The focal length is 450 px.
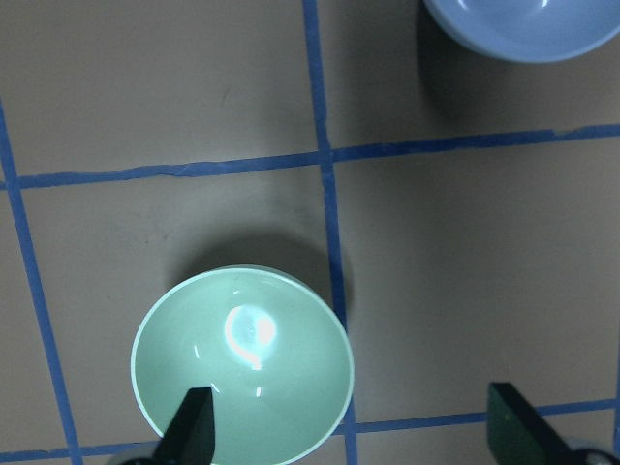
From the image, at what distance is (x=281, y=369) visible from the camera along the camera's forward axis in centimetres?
36.8

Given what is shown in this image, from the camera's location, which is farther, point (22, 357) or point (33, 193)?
point (22, 357)

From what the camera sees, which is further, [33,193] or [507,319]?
[507,319]

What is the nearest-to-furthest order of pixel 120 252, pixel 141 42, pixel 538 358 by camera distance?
pixel 141 42 < pixel 120 252 < pixel 538 358

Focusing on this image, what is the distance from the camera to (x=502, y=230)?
0.358 metres

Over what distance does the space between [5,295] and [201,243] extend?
0.166 metres

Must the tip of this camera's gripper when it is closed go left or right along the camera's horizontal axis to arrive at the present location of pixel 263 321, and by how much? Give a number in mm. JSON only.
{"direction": "left", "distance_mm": 52}

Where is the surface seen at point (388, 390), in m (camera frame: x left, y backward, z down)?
(-0.066, -0.387, 0.135)

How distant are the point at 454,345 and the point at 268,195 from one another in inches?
7.86

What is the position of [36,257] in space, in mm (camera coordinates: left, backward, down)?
(219, -355, 18)

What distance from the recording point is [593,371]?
1.266 feet

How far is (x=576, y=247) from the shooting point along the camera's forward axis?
14.26 inches

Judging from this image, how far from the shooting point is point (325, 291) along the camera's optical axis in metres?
0.367

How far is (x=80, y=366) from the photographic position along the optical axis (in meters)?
0.376

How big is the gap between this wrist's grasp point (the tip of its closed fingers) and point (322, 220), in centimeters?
20.5

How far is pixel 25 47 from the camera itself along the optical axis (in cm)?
32.2

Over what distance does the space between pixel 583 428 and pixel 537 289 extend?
14.3 centimetres

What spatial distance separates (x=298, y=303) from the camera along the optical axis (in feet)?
1.151

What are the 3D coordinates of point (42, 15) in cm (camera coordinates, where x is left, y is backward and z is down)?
(19.3, -31.8, -15.6)

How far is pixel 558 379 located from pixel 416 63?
0.291 meters

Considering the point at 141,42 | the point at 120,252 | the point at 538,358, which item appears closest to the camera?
the point at 141,42

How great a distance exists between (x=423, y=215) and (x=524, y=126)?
0.100 m

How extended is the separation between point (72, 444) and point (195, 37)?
13.98 inches

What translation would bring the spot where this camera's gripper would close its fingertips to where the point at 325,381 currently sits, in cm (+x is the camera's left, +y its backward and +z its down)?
(0.2, -17.4, 5.2)

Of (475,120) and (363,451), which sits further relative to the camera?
(363,451)

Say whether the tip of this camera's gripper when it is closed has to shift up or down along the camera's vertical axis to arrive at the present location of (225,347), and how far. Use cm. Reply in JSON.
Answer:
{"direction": "down", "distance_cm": 3.4}

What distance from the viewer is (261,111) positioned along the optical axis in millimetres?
335
